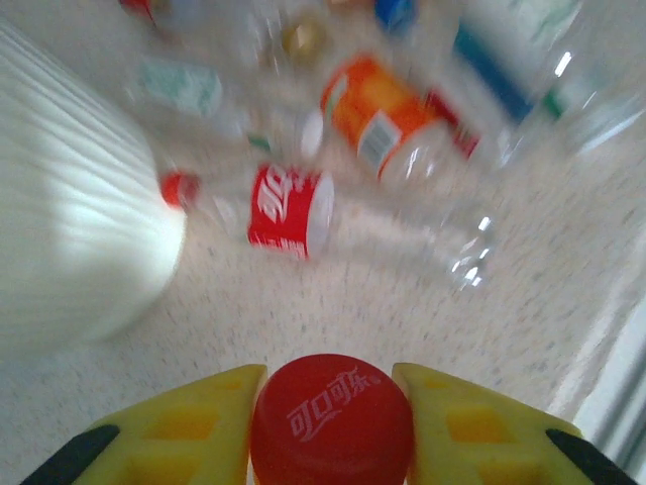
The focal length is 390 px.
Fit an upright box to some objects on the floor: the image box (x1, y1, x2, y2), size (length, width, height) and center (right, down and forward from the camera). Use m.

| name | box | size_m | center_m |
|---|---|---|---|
| clear plastic bottle | [267, 12, 463, 189] | [0.164, 0.066, 0.061] | [0.026, -0.113, 0.294] |
| clear plastic bottle | [162, 165, 493, 289] | [0.245, 0.062, 0.059] | [-0.002, -0.018, 0.287] |
| clear plastic bottle | [126, 56, 324, 159] | [0.155, 0.051, 0.058] | [-0.075, -0.104, 0.317] |

